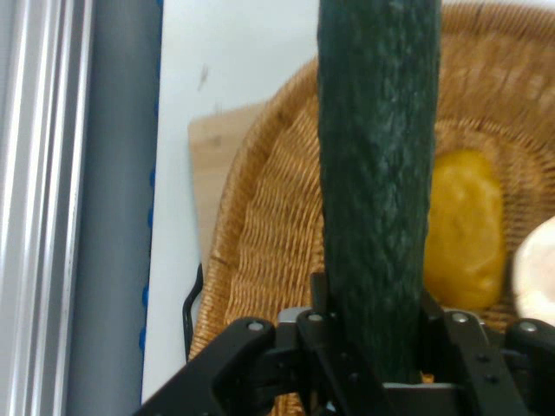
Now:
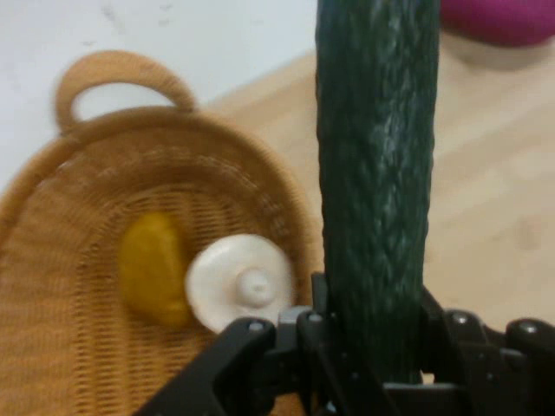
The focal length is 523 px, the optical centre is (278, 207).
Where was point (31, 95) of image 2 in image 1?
out of view
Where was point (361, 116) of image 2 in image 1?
moved
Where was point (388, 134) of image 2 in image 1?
moved
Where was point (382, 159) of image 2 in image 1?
moved
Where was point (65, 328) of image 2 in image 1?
[309, 266]
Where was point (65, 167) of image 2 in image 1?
hidden
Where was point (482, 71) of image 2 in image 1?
out of view
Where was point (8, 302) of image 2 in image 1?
[260, 219]
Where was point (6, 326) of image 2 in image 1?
[253, 246]
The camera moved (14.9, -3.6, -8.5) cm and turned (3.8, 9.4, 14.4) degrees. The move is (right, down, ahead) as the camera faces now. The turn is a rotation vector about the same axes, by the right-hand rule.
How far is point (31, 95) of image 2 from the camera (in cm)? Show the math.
Same point in image 1: out of view, so can't triangulate
Depth by eye ≈ 50.2 cm
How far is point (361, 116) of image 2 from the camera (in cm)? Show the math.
Same point in image 1: it moved, so can't triangulate
Depth by eye ≈ 12.9 cm
